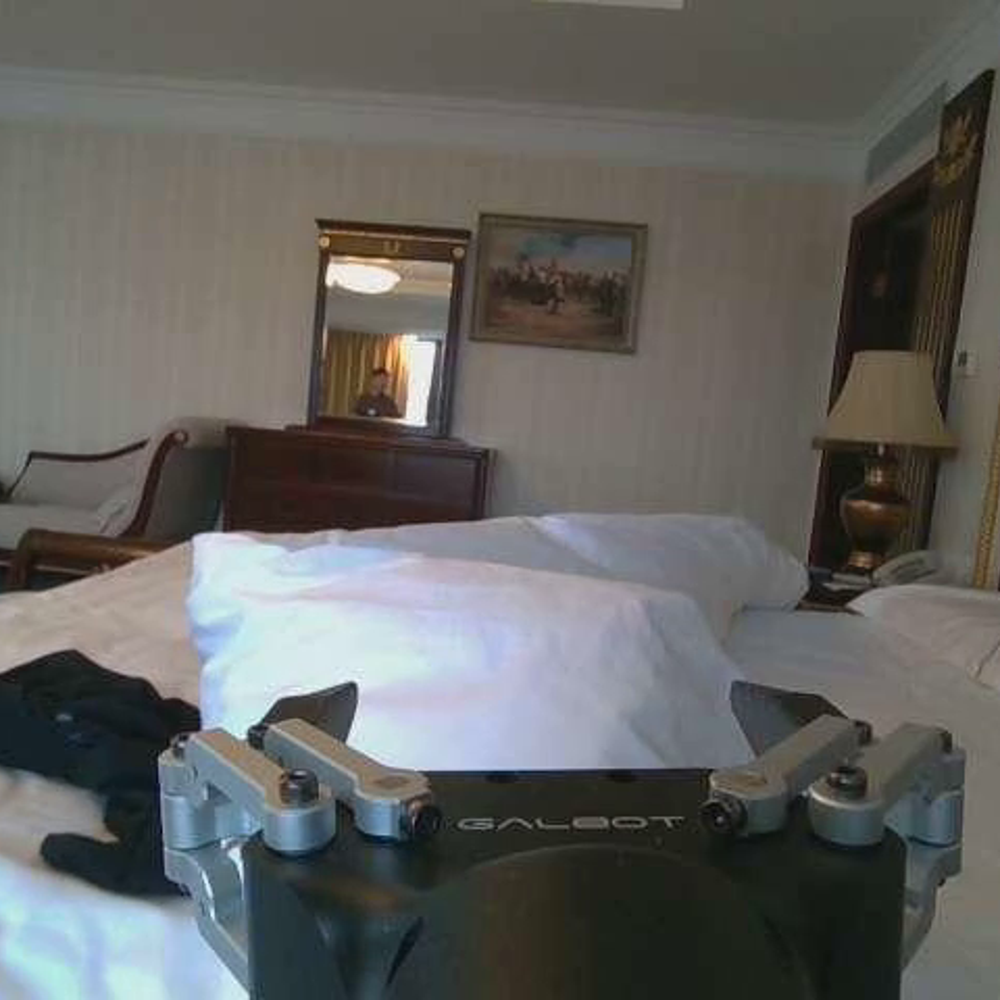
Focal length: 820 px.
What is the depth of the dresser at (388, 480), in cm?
352.3
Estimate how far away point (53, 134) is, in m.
3.846
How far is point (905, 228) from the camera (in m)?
3.347
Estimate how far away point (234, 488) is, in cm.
351.2
